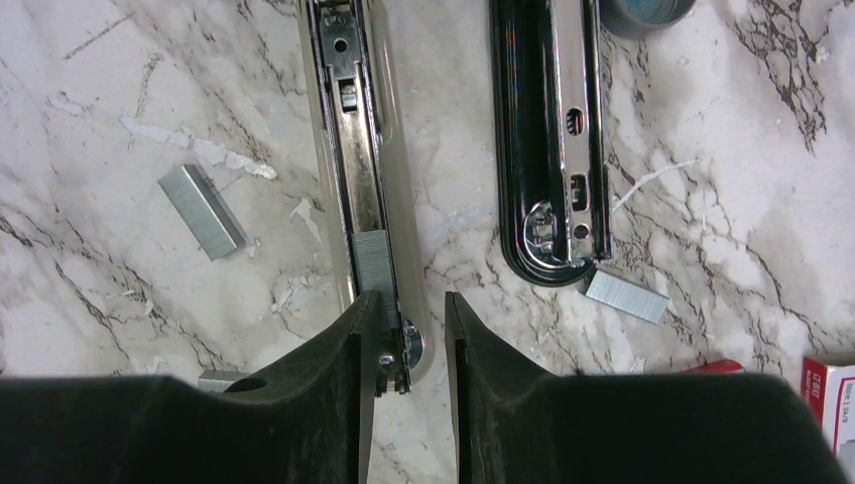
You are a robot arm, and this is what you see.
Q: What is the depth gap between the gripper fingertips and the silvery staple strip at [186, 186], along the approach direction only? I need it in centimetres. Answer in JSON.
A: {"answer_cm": 4}
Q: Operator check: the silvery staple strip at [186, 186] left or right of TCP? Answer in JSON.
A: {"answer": "left"}
